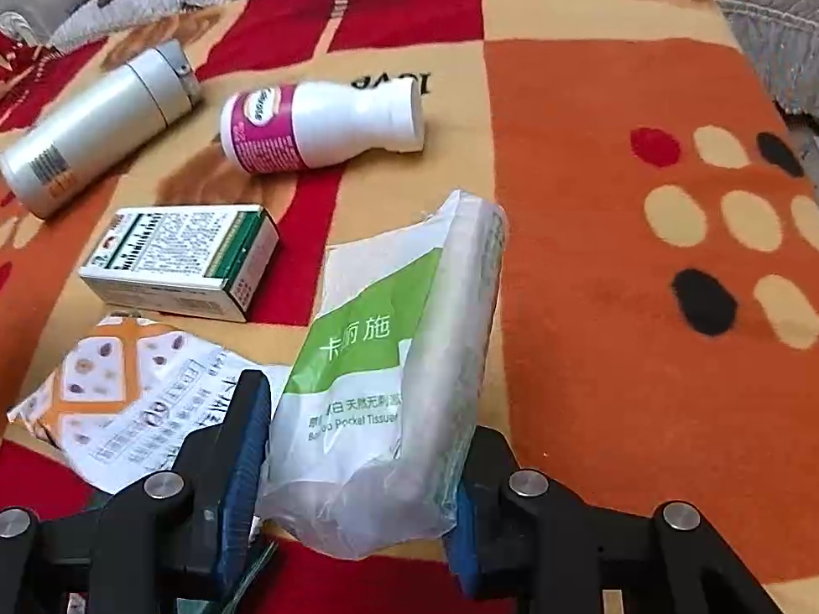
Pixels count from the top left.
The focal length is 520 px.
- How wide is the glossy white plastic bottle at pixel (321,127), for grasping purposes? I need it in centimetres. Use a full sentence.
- The glossy white plastic bottle at pixel (321,127) is approximately 4.7 centimetres in width.
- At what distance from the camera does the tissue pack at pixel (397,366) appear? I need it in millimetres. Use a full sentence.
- From the viewpoint of this photo, the tissue pack at pixel (397,366) is 92 millimetres away.
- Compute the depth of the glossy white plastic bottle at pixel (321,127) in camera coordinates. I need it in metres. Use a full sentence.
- Looking through the camera, the glossy white plastic bottle at pixel (321,127) is about 0.266 metres away.
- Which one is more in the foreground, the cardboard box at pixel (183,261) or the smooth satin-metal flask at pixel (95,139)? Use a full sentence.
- Of the cardboard box at pixel (183,261) and the smooth satin-metal flask at pixel (95,139), the one in front from the camera's view is the cardboard box.
